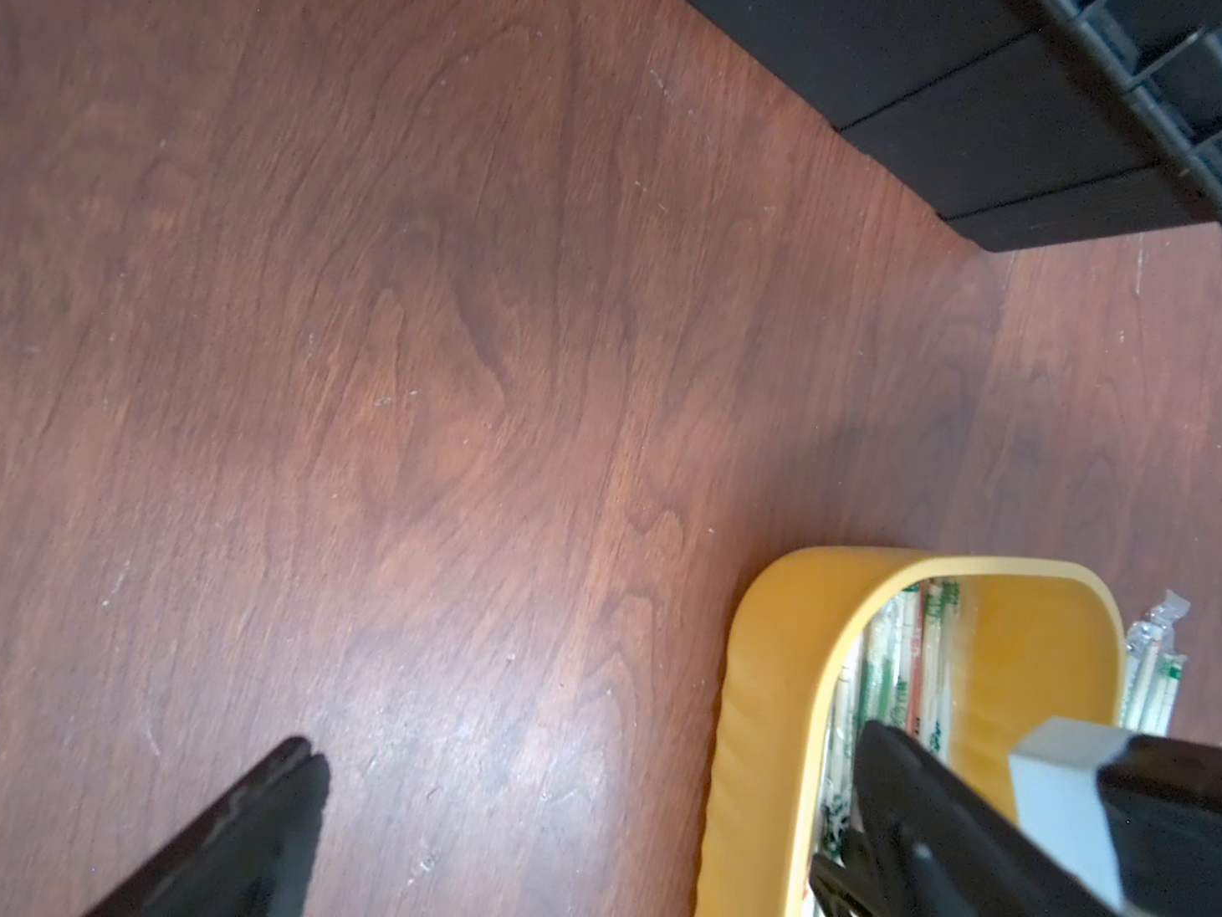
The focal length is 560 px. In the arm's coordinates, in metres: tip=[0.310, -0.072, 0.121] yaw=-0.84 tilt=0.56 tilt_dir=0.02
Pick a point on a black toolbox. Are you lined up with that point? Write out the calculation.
Black toolbox: pixel (1014, 33)
Where the gripper would land: (481, 560)
Gap right in the image ≈ 0.138 m
Gap up in the image ≈ 0.150 m
Image right, in the arm's axes = (cos(yaw), sin(yaw)) = (cos(-0.84), sin(-0.84)) = (0.667, -0.745)
Image up, in the arm's axes = (-sin(yaw), cos(yaw)) = (0.745, 0.667)
Move = gap right · image right + gap up · image up = 0.138 · (0.667, -0.745) + 0.150 · (0.745, 0.667) = (0.204, -0.003) m
Goal = tip + move = (0.310, -0.072) + (0.204, -0.003) = (0.514, -0.075) m
Length of the move = √(0.204² + (-0.003)²) = 0.204 m
Lined up (within 0.02 m)? 0.204 ≥ 0.02, so no
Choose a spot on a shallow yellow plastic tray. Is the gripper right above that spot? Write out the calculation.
Shallow yellow plastic tray: pixel (1041, 650)
Where the gripper would land: (481, 560)
Gap right in the image ≈ 0.237 m
Gap up in the image ≈ -0.054 m
Image right, in the arm's axes = (cos(yaw), sin(yaw)) = (cos(-0.84), sin(-0.84)) = (0.667, -0.745)
Image up, in the arm's axes = (-sin(yaw), cos(yaw)) = (0.745, 0.667)
Move = gap right · image right + gap up · image up = 0.237 · (0.667, -0.745) + (-0.054) · (0.745, 0.667) = (0.118, -0.213) m
Goal = tip + move = (0.310, -0.072) + (0.118, -0.213) = (0.428, -0.285) m
Length of the move = √(0.118² + (-0.213)²) = 0.244 m
Lined up (within 0.02 m)? 0.244 ≥ 0.02, so no
